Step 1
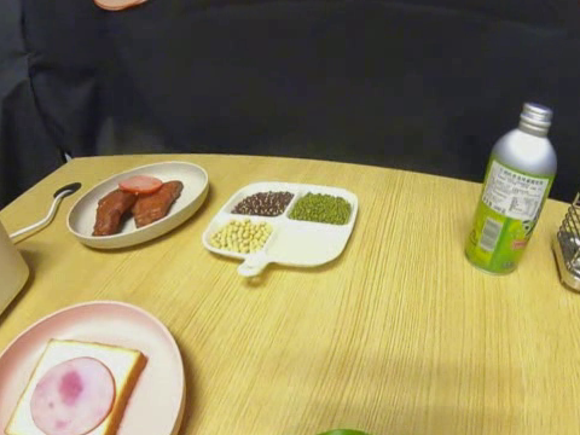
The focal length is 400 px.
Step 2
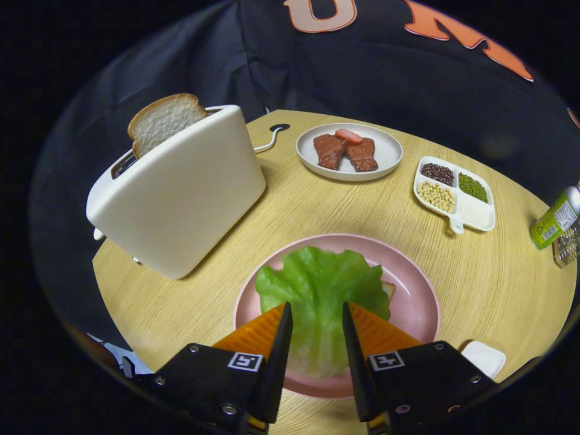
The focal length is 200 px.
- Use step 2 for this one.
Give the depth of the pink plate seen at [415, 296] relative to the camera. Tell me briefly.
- Maybe 16.1 centimetres.
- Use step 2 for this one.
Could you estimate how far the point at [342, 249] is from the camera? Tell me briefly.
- Approximately 21.9 centimetres.
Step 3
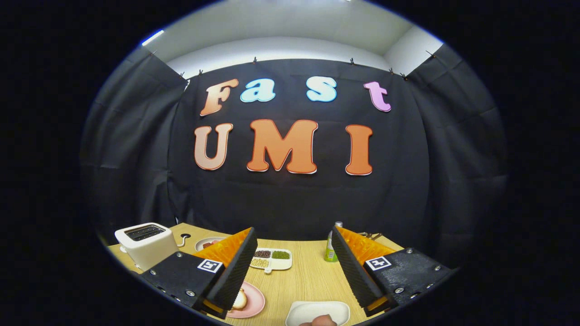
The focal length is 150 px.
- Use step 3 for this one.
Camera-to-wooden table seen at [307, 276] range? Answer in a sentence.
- The wooden table seen at [307, 276] sits about 36.0 centimetres away.
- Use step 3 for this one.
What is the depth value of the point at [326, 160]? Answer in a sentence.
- The camera is 76.0 centimetres from the point at [326, 160].
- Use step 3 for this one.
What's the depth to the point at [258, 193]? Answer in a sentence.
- The point at [258, 193] sits about 78.3 centimetres away.
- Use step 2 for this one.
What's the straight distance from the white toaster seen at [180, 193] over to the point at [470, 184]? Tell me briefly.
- About 45.0 centimetres.
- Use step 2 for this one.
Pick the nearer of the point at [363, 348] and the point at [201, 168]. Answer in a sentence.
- The point at [363, 348] is closer to the camera.
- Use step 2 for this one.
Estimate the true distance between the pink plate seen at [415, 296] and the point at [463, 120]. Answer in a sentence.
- That's roughly 55.1 centimetres.
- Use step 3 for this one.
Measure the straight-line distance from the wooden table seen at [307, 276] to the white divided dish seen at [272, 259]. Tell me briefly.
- About 15.7 centimetres, straight-line.
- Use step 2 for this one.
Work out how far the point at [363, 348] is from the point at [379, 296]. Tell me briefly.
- Around 8.9 centimetres.
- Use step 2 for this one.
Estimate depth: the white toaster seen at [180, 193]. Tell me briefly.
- Approximately 18.1 centimetres.
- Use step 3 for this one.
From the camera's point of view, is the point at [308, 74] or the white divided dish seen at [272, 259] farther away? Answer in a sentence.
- The point at [308, 74] is more distant.
